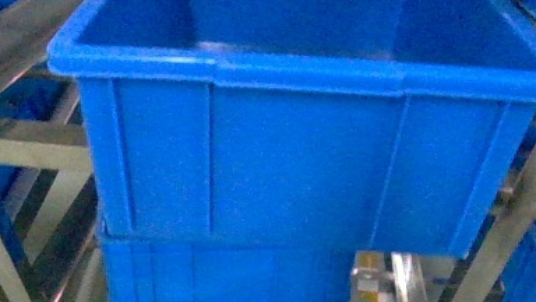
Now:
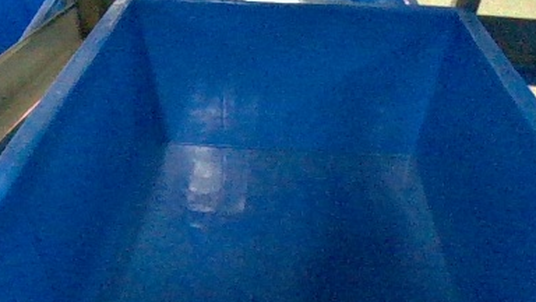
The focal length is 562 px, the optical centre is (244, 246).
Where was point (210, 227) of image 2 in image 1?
hidden
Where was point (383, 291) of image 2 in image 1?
hidden
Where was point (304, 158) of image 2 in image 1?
[305, 52]
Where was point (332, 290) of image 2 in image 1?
hidden
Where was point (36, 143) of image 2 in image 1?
out of view
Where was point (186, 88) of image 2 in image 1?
out of view
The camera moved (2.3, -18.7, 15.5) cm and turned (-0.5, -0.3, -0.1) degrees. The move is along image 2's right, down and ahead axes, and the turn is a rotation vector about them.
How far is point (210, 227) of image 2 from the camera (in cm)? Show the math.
In image 1: hidden, so can't triangulate
Estimated depth ≈ 56.3 cm
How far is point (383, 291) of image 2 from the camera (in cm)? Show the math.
In image 1: hidden, so can't triangulate
Estimated depth ≈ 50.2 cm
